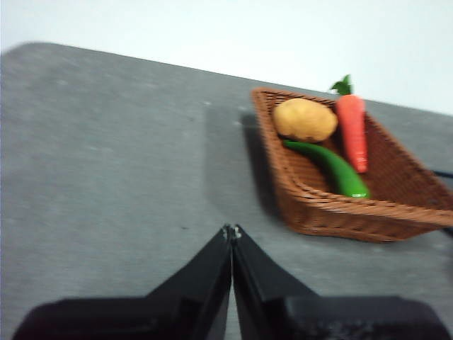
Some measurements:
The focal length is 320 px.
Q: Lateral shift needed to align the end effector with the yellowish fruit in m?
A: right: 0.099 m
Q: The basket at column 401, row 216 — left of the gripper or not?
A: no
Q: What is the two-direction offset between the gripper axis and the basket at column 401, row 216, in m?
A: right: 0.151 m and down: 0.067 m
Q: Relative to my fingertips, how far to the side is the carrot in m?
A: right: 0.180 m
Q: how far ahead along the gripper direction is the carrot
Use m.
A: about 0.382 m
